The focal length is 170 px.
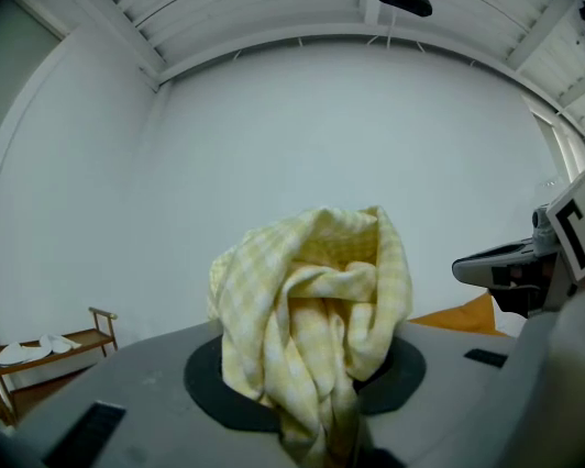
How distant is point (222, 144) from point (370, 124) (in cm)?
83.0

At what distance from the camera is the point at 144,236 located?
83.7 centimetres

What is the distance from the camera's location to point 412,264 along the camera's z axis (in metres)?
0.656

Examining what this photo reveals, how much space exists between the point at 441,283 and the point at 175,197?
58.24 inches

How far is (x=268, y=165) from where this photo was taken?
78.8 cm

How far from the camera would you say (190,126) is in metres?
0.885

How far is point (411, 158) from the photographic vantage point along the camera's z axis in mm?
703

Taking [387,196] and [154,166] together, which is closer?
[387,196]

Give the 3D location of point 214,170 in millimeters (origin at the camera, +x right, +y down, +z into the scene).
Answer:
(-422, -340, 821)

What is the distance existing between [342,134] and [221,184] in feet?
2.238

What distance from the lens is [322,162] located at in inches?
29.84

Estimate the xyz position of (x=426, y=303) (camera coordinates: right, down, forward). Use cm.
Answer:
(62.6, 33.7, 62.2)

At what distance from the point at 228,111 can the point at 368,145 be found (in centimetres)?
86.8

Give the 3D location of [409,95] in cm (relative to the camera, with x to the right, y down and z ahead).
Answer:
(75.3, -90.0, 72.9)

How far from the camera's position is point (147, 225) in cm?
84.1

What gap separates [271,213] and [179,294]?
656 mm

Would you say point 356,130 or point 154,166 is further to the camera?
point 154,166

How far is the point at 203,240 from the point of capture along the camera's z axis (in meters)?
0.785

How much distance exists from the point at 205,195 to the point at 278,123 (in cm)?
55.8

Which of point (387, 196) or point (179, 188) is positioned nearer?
point (387, 196)

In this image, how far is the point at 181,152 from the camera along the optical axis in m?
0.867
